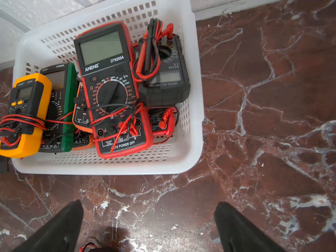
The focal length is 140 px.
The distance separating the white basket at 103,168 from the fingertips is 13.9 centimetres.
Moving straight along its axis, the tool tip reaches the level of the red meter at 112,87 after 14.8 centimetres.
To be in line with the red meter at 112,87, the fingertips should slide 5.4 centimetres left.
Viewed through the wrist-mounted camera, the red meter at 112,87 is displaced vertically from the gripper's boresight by 4.3 centimetres up.
